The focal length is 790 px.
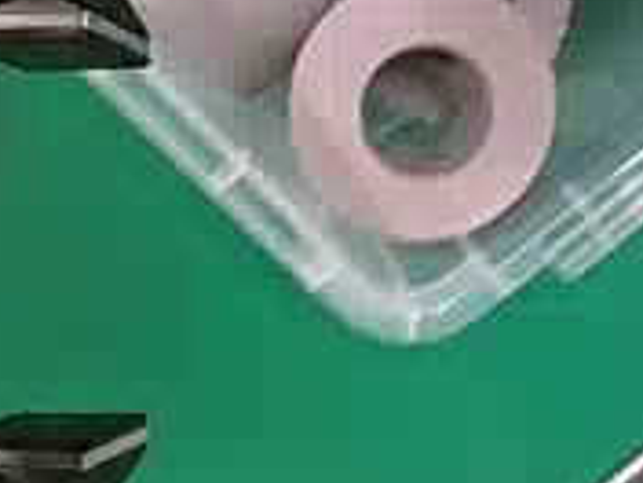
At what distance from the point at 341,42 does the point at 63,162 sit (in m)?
0.170

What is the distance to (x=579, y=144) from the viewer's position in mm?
323

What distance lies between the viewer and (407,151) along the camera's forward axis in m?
0.323

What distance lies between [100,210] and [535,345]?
265 millimetres

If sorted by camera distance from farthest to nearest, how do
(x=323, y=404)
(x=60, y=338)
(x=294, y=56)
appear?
(x=323, y=404) > (x=60, y=338) > (x=294, y=56)

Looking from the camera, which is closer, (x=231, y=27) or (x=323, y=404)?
(x=231, y=27)

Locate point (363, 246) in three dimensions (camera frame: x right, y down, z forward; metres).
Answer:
(0.017, 0.002, 0.306)

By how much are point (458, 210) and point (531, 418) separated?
265 millimetres

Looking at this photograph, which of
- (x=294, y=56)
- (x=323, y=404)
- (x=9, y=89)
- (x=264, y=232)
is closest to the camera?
(x=264, y=232)

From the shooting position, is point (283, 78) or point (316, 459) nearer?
point (283, 78)

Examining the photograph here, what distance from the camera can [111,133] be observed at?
39.0 cm

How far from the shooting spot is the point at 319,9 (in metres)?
0.280

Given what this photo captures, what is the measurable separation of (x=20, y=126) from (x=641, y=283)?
35.8cm

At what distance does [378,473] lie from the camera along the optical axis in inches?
20.10

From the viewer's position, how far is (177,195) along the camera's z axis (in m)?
0.408

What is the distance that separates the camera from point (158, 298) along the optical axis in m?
0.432

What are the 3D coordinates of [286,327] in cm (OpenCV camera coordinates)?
(-1.7, 4.8, 45.1)

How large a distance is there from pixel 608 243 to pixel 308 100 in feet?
0.417

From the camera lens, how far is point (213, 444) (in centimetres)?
47.8

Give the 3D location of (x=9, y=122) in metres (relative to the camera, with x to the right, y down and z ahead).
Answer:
(-0.134, -0.053, 0.382)

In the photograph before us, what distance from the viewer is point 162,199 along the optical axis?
408 millimetres

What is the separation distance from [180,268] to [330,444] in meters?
0.150

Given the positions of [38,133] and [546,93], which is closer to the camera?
[546,93]
